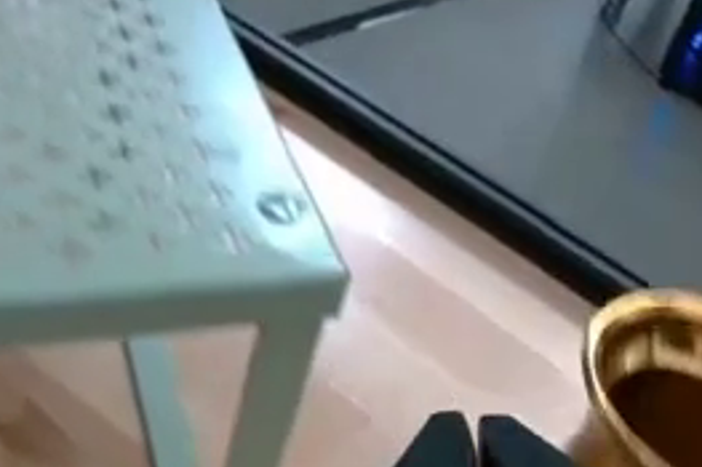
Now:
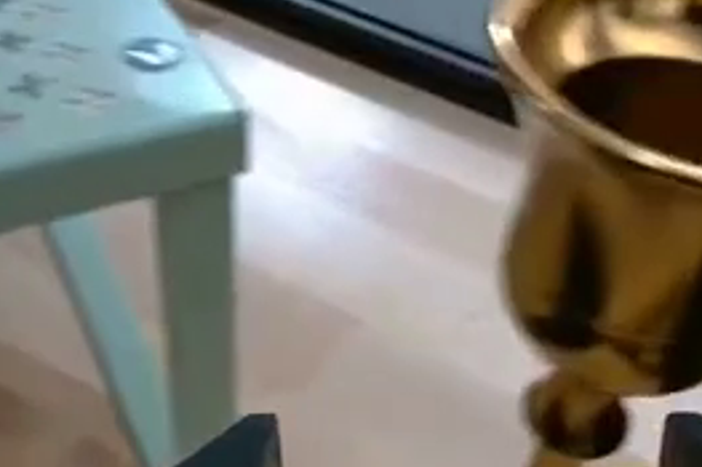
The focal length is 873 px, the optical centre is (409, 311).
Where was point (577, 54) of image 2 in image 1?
[633, 363]
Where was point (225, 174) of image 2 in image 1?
[320, 315]
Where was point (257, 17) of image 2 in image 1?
[328, 120]
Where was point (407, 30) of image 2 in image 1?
[459, 161]
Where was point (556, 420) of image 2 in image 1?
moved
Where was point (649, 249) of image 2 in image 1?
out of view
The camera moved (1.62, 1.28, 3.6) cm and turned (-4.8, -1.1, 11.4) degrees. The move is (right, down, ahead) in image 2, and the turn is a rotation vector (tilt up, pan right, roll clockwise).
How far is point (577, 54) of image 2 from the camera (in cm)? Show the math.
Match in image 1: (633, 363)
Lens distortion: small
With the camera's turn undone = (633, 363) rotated by (4.8, 1.1, -11.4) degrees = (650, 243)
Shift in y = 243 - 54 = 189 px
Pixels from centre = 243 - 311 = -68 px
Depth = (focal length · move down - pixels from centre · move ahead) / shift = (873 · 1.28 - (-68) · 3.6) / 189 = (1117.44 - (-244.8)) / 189 = 1362.24 / 189 = 7.2 cm
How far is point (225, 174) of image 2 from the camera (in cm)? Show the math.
Match in image 1: (320, 315)
Lens distortion: small
With the camera's turn undone = (320, 315) rotated by (4.8, 1.1, -11.4) degrees = (332, 258)
Shift in x = 332 - 225 = 107 px
Pixels from centre = 332 - 409 = -77 px
Depth = (focal length · move right - pixels from centre · move ahead) / shift = (873 · 1.62 - (-77) · 3.6) / 107 = (1414.26 - (-277.2)) / 107 = 1691.46 / 107 = 15.8 cm
